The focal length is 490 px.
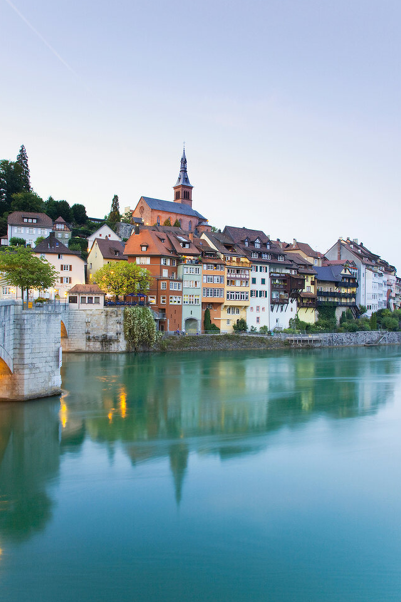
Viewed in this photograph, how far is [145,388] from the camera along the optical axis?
30.4m

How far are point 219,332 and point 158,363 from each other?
15.3 meters

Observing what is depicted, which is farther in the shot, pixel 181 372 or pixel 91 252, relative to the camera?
pixel 91 252

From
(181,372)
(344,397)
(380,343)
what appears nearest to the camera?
(344,397)

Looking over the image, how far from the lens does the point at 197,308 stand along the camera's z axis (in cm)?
5610

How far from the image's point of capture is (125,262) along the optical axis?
2065 inches

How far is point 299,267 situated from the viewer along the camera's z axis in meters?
70.9

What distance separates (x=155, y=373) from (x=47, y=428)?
55.5ft

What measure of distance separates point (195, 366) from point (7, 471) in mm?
26206

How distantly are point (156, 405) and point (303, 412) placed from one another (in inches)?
308

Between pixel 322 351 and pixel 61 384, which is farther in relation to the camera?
pixel 322 351

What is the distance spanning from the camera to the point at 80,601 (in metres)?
9.23

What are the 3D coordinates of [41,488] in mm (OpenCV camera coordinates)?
(-4777, 5635, 14557)

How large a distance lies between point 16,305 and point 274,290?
46.6m

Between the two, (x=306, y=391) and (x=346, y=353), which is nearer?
(x=306, y=391)

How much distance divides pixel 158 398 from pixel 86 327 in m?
22.1

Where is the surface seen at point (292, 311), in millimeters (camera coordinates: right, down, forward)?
(12673, 1475, 67500)

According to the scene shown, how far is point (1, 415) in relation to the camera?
20923mm

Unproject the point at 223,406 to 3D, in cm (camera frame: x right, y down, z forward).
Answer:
(123, 573, 2636)

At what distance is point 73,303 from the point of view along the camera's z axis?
48738 mm

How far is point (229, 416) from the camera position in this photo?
24.4m

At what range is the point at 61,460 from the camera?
17040mm

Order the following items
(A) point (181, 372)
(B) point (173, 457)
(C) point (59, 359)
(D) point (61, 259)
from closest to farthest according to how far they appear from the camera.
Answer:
(B) point (173, 457)
(C) point (59, 359)
(A) point (181, 372)
(D) point (61, 259)
